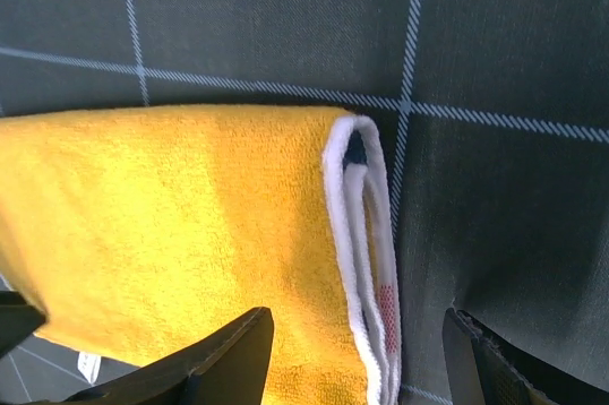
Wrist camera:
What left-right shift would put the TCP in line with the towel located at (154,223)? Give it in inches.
3.2 left
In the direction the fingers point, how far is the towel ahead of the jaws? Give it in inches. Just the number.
1.7
